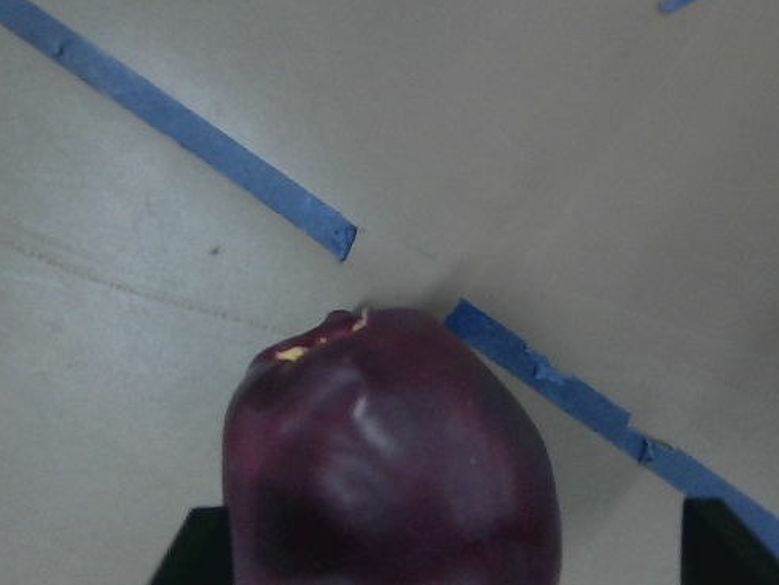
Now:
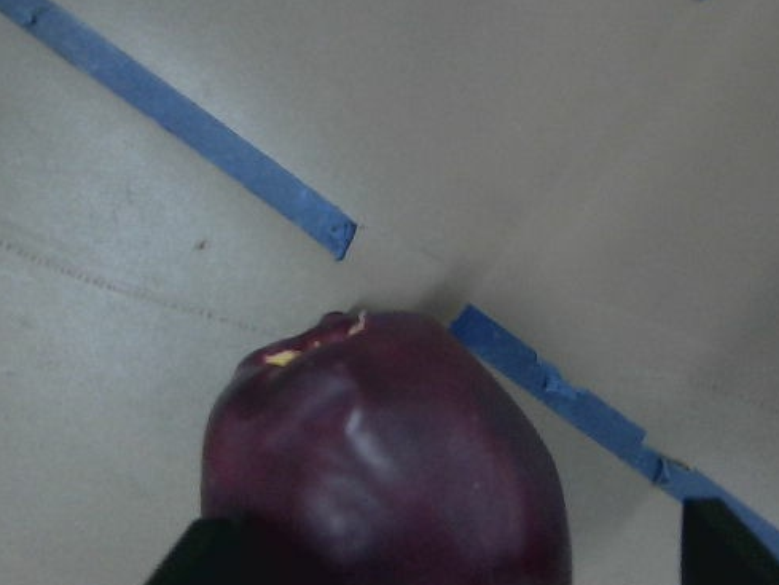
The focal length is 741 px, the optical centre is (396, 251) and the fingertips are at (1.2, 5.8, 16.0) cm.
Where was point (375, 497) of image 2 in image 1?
[381, 474]
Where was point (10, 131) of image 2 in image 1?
[40, 152]
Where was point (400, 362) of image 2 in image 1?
[401, 354]
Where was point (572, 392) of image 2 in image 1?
[560, 379]
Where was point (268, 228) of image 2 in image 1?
[276, 234]
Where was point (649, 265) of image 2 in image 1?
[629, 259]
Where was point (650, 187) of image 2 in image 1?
[628, 188]
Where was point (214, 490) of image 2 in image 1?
[234, 475]
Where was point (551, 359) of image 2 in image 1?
[540, 348]
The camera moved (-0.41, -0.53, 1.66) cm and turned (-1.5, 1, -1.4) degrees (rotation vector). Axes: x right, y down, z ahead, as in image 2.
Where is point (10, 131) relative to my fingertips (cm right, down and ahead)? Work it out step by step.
Same point in image 1: (40, 152)
Lens distortion: small, but the parallax is too slight for a reliable depth
Depth by eye ≈ 19.0 cm
Right of the camera = (x - centre x) · depth / focal length = (10 - 396) · 19.0 / 741 = -9.9 cm
Down from the camera = (y - centre y) · depth / focal length = (131 - 251) · 19.0 / 741 = -3.1 cm
From the fingertips = (right, down, depth) - fingertips = (-9.9, -3.1, 19.0) - (1.2, 5.8, 16.0) = (-11.1, -8.9, 3.0) cm
Between the fingers? no
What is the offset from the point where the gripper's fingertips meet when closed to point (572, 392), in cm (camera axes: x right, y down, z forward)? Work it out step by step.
Same point in image 1: (560, 379)
Lens distortion: small
Without the rotation = (560, 379) rotated by (1.5, -1, 1.4) degrees = (543, 362)
Shift in y = 362 - 392 = -30 px
Pixels from centre = 362 - 251 = 111 px
Depth = (focal length · move down - pixels from centre · move ahead) / shift = (741 · (-0.53) - 111 · 1.66) / (-30) = (-392.73 - 184.26) / (-30) = -576.99 / (-30) = 19.2 cm
Right of the camera = (x - centre x) · depth / focal length = (572 - 396) · 19.2 / 741 = 4.6 cm
Down from the camera = (y - centre y) · depth / focal length = (392 - 251) · 19.2 / 741 = 3.7 cm
From the fingertips = (right, down, depth) - fingertips = (4.6, 3.7, 19.2) - (1.2, 5.8, 16.0) = (3.4, -2.1, 3.2) cm
Between the fingers? no
